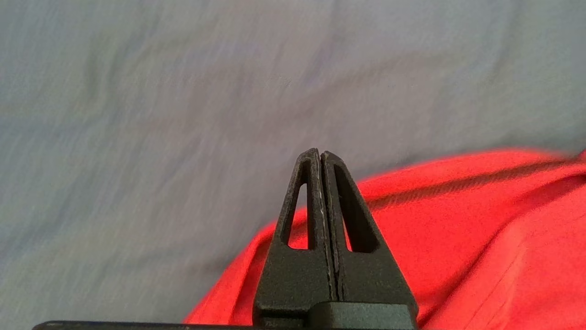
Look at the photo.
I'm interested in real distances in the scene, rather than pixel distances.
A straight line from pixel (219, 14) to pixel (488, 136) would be 0.172 m long.
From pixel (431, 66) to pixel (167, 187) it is 0.165 m.
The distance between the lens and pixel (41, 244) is 0.133 m.
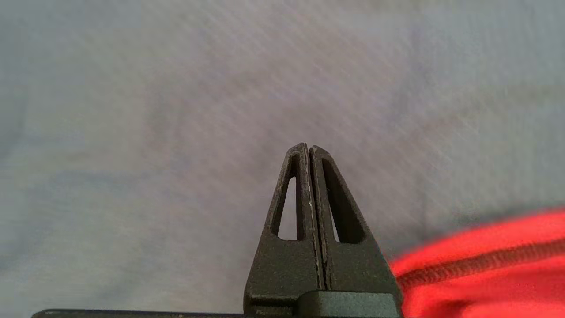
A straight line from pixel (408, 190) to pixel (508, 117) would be 0.066 m long.
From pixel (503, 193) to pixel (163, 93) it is 0.168 m.
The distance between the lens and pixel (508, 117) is 0.144 m.
